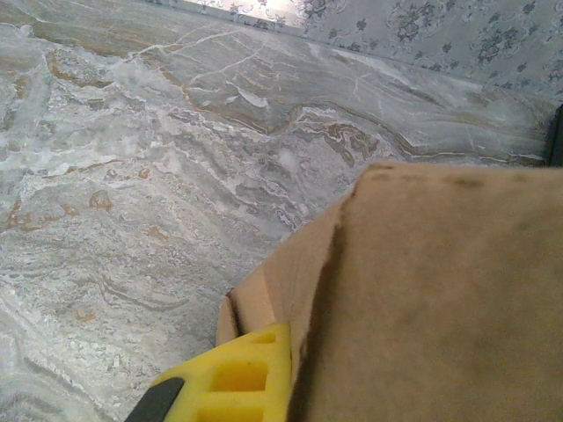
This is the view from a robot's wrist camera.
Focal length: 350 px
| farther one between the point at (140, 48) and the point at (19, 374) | point at (140, 48) |
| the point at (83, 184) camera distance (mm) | 228 |
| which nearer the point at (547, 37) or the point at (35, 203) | point at (35, 203) |
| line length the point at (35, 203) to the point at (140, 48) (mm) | 167 |
